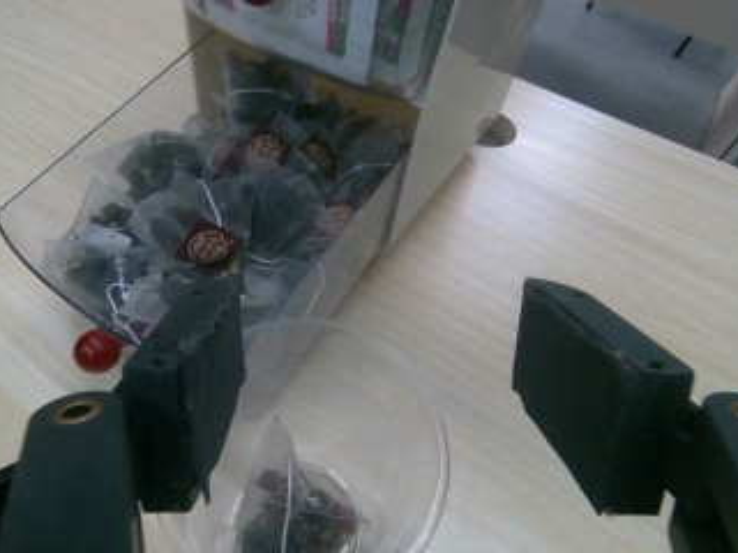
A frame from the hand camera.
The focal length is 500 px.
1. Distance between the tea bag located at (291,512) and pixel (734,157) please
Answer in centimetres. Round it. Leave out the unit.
168
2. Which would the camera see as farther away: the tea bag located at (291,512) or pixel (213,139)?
pixel (213,139)
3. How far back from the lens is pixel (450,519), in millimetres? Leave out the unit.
203
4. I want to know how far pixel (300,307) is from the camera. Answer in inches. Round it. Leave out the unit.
8
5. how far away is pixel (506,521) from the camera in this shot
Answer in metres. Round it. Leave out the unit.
0.21
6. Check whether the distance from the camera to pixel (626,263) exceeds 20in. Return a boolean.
False
